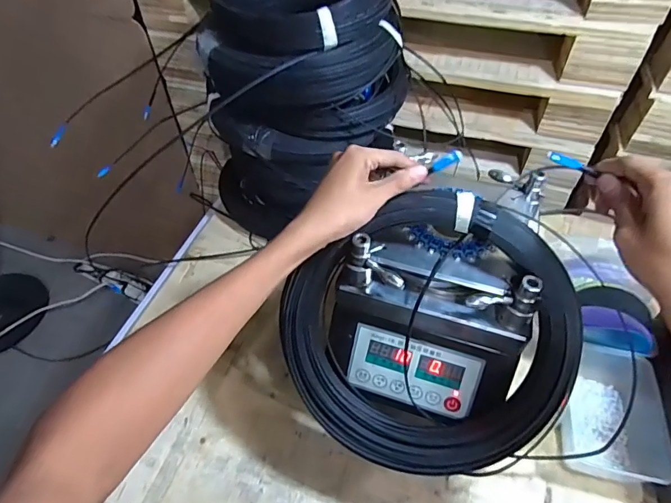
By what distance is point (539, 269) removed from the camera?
44.0cm

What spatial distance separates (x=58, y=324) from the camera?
1.710 metres

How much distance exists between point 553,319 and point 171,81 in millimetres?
1086

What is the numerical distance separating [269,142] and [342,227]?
38.0 centimetres

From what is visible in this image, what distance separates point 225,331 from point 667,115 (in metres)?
0.888

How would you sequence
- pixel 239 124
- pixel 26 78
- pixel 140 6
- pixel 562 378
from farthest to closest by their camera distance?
pixel 26 78, pixel 140 6, pixel 239 124, pixel 562 378

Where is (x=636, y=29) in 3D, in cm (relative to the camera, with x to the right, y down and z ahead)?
(50.7, -37.4, 74.5)

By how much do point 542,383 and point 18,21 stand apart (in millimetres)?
1879

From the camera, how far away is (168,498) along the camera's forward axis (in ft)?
1.882

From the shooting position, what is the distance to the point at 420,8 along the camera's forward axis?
821 millimetres

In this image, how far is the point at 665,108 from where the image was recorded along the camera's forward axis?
2.643ft

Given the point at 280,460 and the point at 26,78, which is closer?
the point at 280,460

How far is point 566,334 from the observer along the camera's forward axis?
1.438 ft

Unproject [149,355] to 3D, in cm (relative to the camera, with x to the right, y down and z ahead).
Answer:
(-13.8, 7.8, 33.0)

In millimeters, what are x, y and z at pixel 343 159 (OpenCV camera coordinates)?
(8, -88, 426)

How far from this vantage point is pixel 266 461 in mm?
608

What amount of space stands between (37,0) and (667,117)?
6.034 feet

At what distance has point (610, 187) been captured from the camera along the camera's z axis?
39.2 centimetres

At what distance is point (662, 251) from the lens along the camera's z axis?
33.2 centimetres

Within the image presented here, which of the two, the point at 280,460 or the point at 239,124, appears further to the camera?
the point at 239,124

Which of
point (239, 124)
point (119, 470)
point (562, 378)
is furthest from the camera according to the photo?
point (239, 124)

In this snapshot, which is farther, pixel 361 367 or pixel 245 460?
pixel 245 460

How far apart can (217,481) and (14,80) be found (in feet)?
5.534
